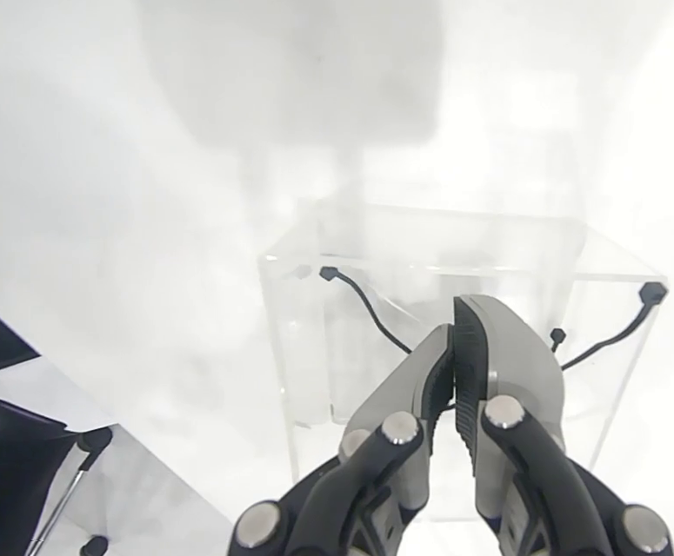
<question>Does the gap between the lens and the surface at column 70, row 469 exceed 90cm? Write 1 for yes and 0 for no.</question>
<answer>1</answer>
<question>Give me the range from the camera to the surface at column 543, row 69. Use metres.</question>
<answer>approx. 0.101m</answer>
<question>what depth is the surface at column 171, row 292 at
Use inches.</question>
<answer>approx. 6.1in</answer>
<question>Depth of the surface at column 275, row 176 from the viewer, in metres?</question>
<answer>approx. 0.130m</answer>
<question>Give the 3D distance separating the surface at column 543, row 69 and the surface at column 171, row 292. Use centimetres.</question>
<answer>approx. 13.8cm</answer>
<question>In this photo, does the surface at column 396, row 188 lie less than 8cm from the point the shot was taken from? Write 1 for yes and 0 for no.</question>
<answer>0</answer>
